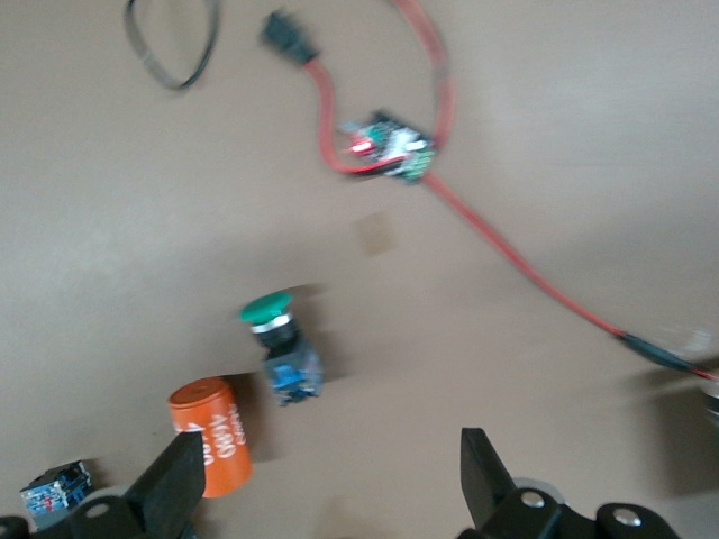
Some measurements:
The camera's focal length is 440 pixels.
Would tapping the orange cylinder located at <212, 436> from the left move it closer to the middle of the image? yes
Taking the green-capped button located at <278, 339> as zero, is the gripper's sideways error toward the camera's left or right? right
